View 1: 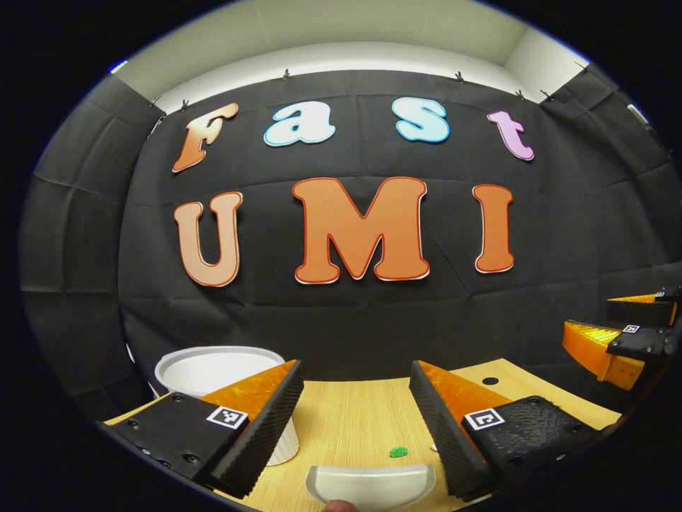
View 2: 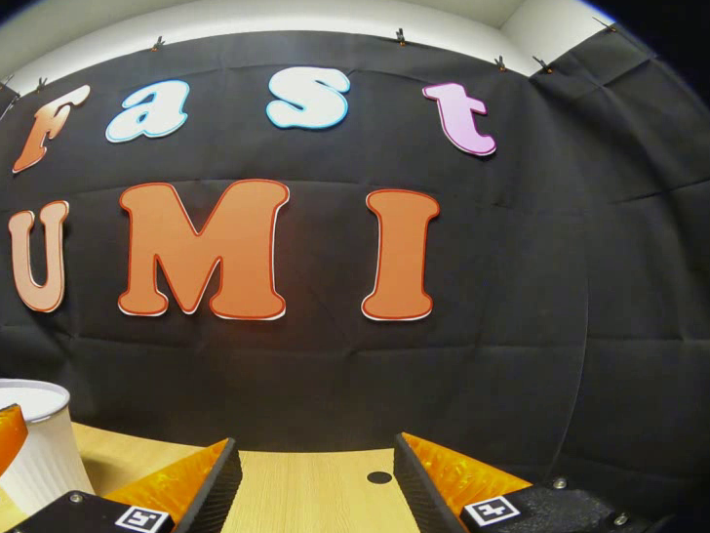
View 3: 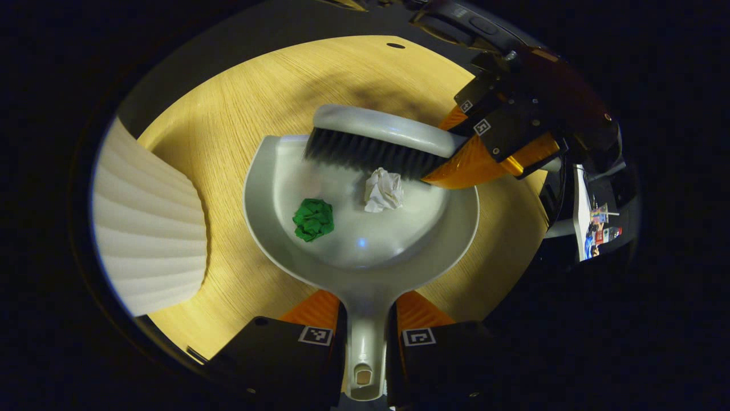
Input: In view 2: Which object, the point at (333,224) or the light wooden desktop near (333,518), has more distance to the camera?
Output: point at (333,224)
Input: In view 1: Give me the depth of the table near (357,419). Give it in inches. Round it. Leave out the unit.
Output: 14
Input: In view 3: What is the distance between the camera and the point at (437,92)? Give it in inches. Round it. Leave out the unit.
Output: 10
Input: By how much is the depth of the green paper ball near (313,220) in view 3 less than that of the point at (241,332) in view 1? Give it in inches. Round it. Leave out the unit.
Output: 15
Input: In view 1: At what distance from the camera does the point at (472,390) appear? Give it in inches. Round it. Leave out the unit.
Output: 3
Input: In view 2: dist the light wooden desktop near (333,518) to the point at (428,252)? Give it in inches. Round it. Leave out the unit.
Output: 22
